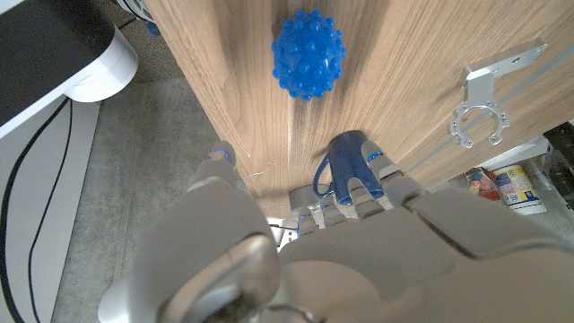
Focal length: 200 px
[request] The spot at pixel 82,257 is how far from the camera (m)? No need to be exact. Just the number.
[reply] 0.90
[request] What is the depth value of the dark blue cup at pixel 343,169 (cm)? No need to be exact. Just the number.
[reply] 32
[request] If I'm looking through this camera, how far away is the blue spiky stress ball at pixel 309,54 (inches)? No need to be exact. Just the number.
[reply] 6
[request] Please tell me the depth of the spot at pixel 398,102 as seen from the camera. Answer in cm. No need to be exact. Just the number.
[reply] 29
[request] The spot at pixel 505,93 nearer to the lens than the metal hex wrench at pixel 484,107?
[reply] No
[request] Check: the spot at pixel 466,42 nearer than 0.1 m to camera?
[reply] No
